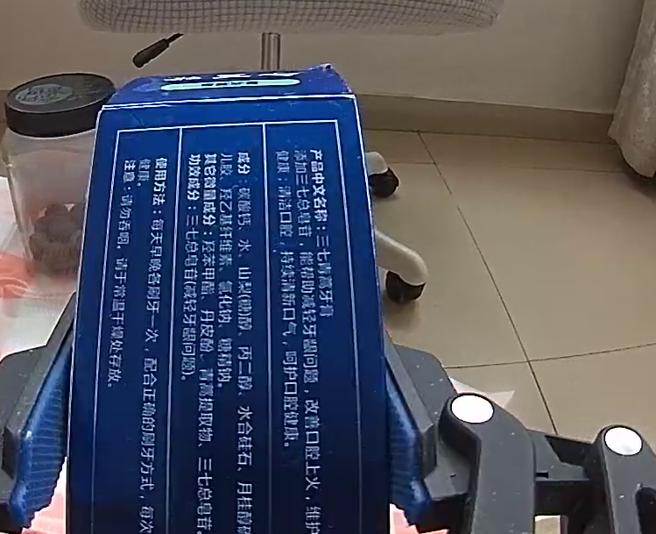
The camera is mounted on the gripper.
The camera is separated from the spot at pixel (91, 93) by 0.377 m.
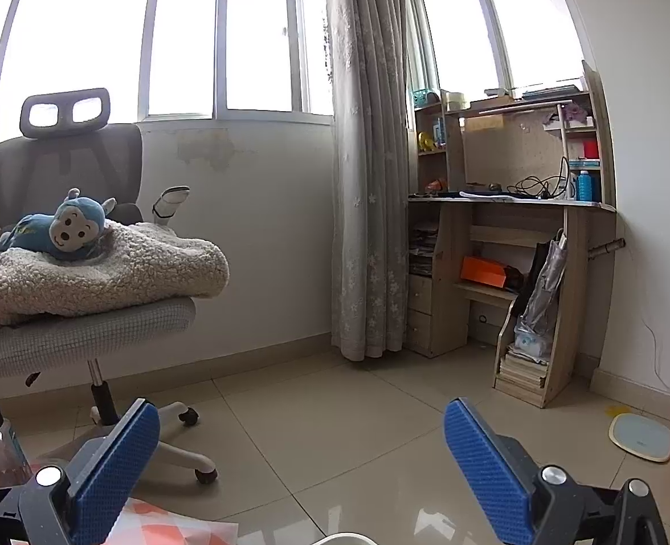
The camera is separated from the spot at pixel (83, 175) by 0.860 m.
